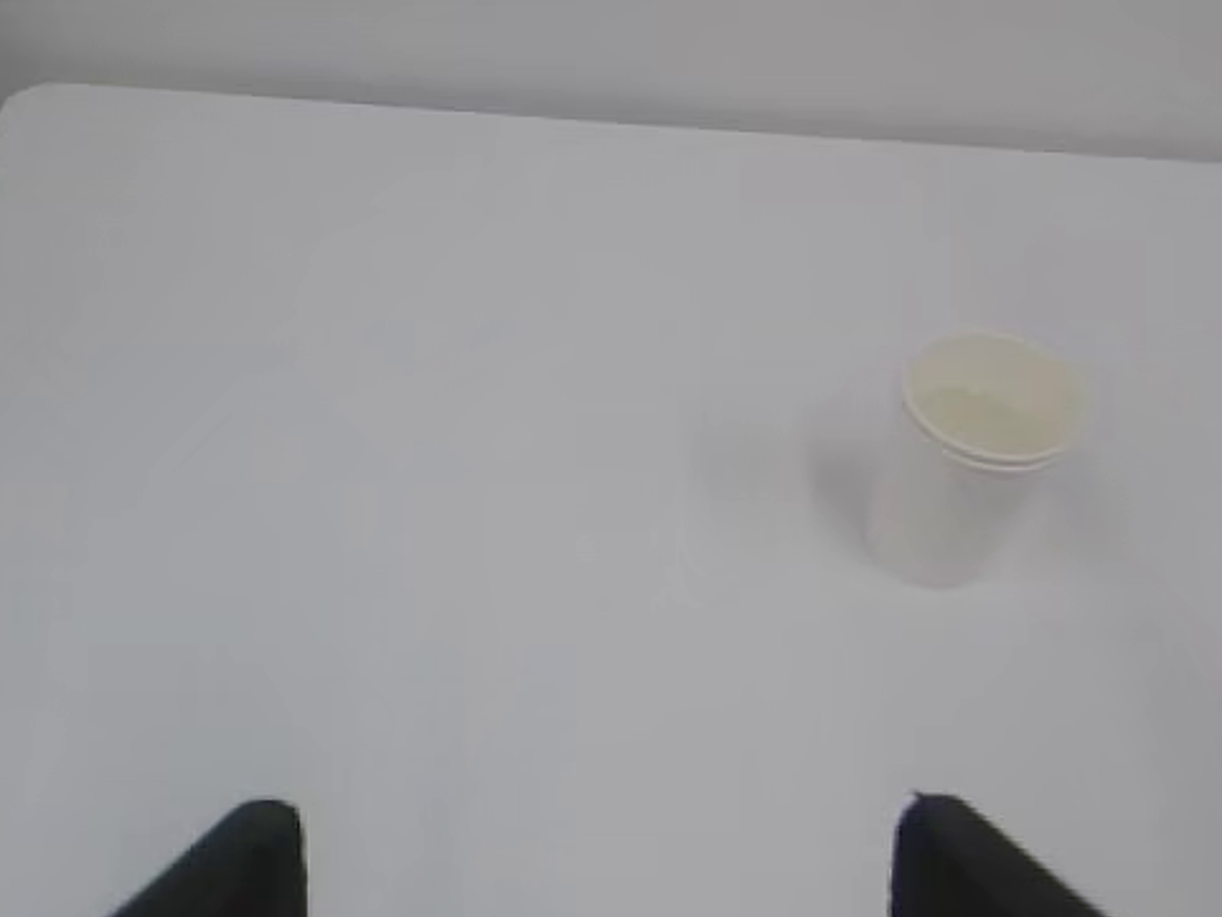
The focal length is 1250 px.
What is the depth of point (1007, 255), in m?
0.678
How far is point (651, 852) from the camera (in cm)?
42.5
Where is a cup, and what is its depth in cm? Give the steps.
Location: (987, 420)
Edges: (902, 574), (1019, 340)
Span in pixels = sqrt((1019 - 902)**2 + (574 - 340)**2) = 262 px
Actual span ~ 10.3 cm
Distance from the camera = focal length * actual span / span in pixels = 1250 * 10.3 / 262 = 49.1 cm
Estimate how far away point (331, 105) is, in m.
0.729
